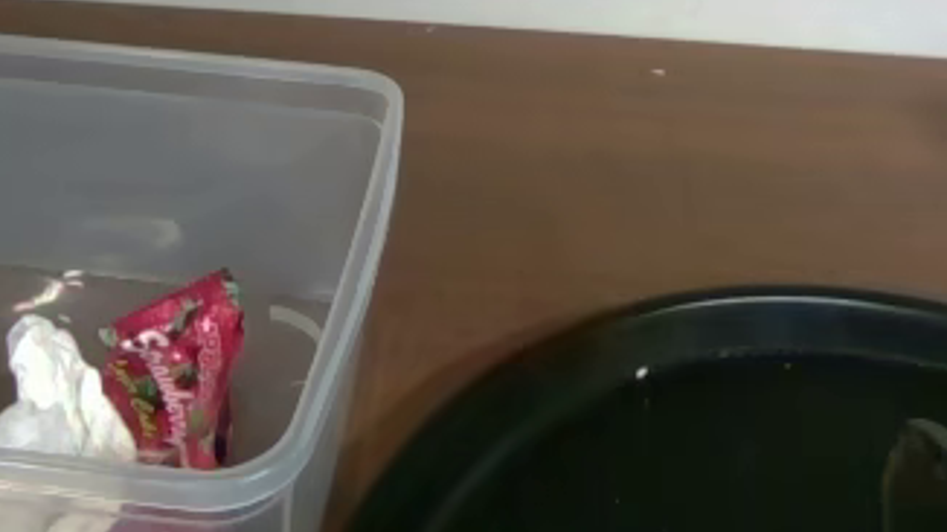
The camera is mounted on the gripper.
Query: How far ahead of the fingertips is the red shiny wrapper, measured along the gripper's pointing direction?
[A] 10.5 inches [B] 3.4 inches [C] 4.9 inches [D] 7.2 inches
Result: [D] 7.2 inches
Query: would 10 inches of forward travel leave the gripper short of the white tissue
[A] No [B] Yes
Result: [A] No
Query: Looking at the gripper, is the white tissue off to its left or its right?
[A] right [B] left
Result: [B] left
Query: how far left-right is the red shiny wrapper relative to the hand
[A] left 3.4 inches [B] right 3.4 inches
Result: [A] left 3.4 inches
